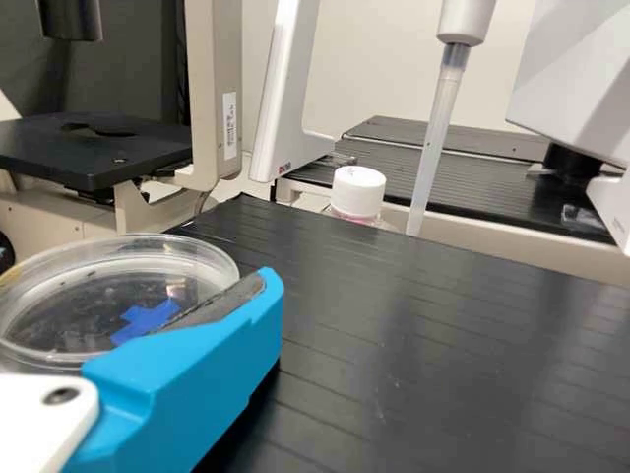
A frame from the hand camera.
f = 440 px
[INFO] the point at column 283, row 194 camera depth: 40.3 centimeters.
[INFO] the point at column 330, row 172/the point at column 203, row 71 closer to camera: The point at column 203, row 71.
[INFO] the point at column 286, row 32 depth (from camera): 34.8 centimeters.
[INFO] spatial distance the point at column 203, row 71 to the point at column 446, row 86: 17.7 centimeters.
